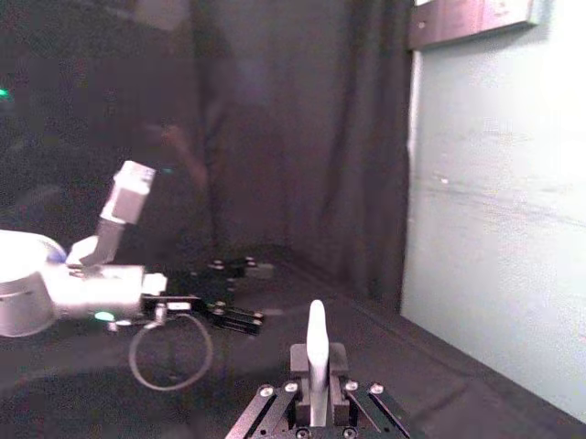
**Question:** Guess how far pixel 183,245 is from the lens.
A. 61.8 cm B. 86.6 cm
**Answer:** B. 86.6 cm

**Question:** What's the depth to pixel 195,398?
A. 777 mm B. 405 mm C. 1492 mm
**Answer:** B. 405 mm

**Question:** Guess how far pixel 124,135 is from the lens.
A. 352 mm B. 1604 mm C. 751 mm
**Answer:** C. 751 mm

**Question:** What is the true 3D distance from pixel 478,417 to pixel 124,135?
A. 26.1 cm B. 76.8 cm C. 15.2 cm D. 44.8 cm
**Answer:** B. 76.8 cm

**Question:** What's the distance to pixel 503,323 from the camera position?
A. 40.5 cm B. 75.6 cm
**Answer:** B. 75.6 cm

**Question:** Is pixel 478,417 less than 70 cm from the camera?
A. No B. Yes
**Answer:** B. Yes

